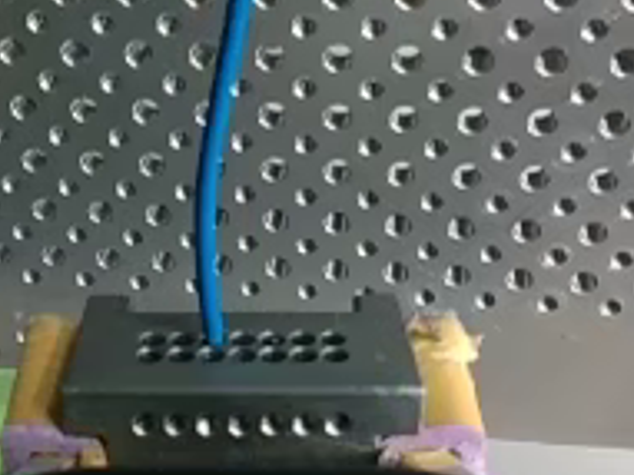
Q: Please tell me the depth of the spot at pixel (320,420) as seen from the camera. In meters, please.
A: about 0.109 meters
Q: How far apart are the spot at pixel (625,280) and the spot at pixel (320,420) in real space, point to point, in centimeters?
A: about 24.4 centimeters
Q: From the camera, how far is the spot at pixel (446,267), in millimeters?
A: about 334 millimeters
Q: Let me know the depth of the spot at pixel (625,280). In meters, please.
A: about 0.332 meters
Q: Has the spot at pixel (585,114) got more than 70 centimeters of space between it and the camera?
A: no
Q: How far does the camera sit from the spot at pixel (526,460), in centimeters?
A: about 39.2 centimeters
